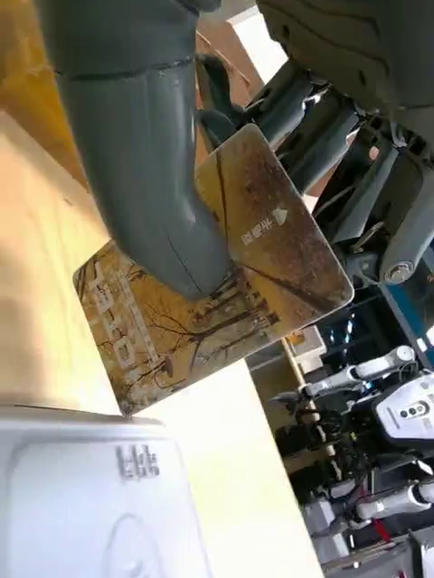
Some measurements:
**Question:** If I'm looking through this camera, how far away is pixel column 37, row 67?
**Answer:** 7.2 inches

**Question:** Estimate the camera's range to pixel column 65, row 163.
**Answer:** 8.8 inches

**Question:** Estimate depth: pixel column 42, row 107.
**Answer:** 7.7 inches

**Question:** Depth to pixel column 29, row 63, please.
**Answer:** 7.3 inches

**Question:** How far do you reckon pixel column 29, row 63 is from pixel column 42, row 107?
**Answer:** 0.8 inches

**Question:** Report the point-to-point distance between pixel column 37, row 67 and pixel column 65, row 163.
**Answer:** 2.1 inches

